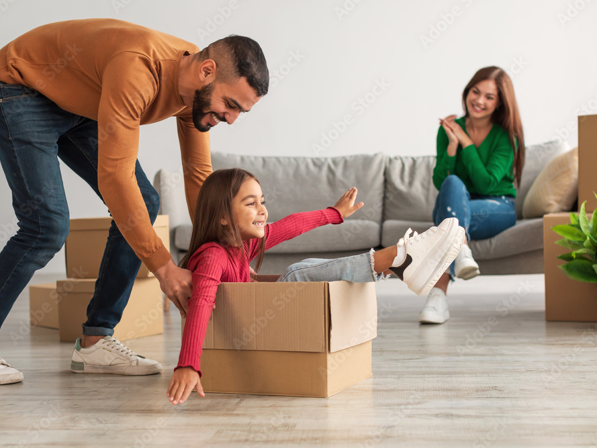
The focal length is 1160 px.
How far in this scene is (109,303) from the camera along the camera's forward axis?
298 centimetres

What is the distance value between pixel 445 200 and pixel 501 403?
2.30 metres

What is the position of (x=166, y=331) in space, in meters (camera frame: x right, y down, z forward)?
(-0.49, 0.40, 4.30)

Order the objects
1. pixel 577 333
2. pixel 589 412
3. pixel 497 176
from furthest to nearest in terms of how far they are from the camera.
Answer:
pixel 497 176 → pixel 577 333 → pixel 589 412

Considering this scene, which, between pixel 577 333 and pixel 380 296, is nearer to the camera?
pixel 577 333

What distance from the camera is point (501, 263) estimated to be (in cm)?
504

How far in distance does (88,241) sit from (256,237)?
1.58m

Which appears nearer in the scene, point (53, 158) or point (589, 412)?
point (589, 412)

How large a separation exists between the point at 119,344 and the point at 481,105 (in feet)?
7.57

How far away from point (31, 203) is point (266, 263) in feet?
9.81

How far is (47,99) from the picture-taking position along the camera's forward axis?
260cm

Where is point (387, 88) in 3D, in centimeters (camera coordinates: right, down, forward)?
(67, -102, 875)

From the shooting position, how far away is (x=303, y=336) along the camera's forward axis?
2312 mm

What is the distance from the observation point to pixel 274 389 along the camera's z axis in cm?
240

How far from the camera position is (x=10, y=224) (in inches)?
374

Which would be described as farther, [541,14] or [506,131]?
[541,14]

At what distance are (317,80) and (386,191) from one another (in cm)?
262

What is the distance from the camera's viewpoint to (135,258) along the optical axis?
2.96 metres

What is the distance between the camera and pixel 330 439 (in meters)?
1.86

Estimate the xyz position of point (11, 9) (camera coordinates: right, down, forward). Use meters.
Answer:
(-2.36, -1.77, 9.52)

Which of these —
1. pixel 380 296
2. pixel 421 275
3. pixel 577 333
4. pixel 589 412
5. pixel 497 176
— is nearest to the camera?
pixel 589 412

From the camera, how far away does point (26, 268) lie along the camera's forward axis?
8.78ft

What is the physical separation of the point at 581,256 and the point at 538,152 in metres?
2.29
